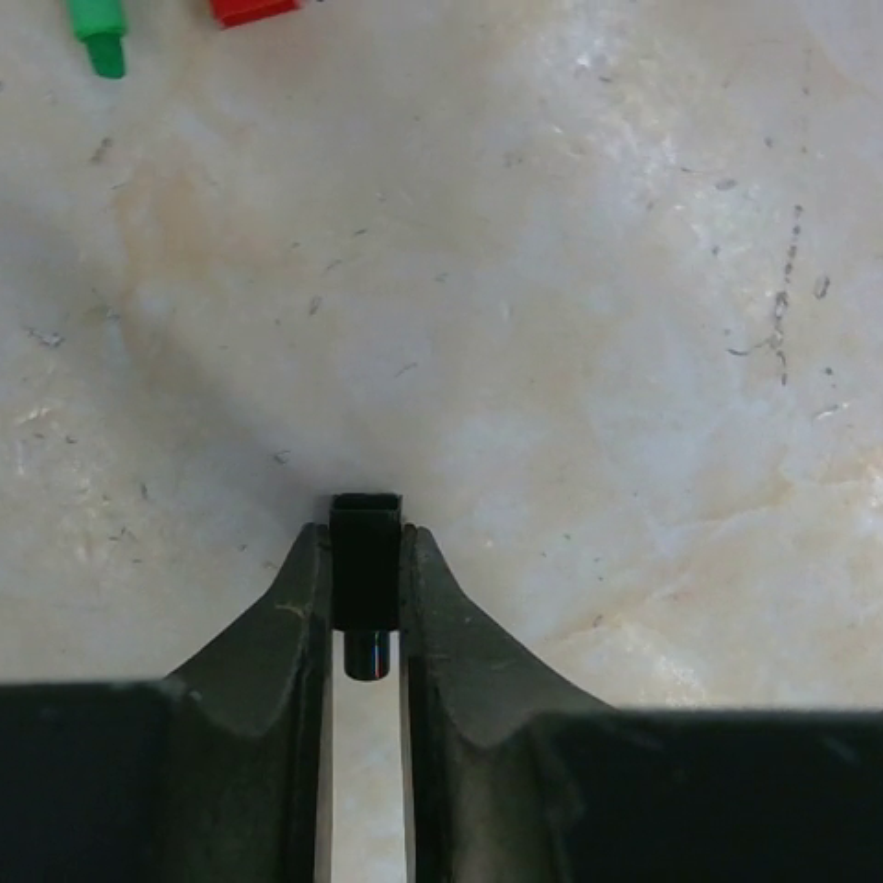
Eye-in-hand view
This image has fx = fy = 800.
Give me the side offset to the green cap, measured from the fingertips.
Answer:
left 3.8 centimetres
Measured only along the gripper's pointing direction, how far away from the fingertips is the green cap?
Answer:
approximately 3.6 centimetres
